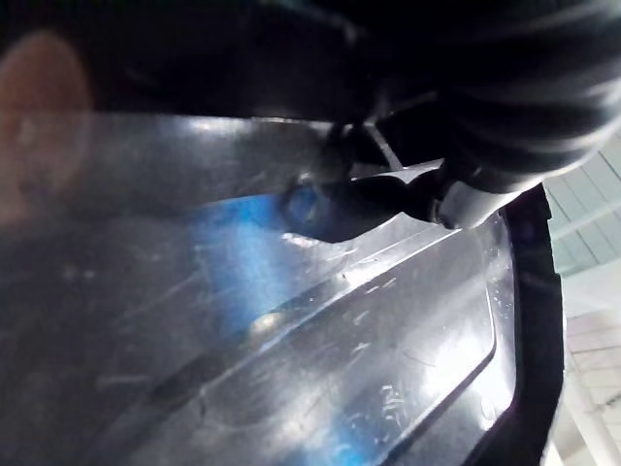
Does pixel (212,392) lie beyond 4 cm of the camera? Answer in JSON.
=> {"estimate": true}
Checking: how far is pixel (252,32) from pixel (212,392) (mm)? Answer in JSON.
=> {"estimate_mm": 86}
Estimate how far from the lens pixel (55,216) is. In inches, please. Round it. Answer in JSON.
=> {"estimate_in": 2}
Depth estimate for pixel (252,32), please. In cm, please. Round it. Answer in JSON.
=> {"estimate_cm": 6}
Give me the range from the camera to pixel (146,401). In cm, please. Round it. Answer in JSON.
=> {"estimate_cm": 7}
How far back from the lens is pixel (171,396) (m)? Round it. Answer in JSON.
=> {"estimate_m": 0.07}
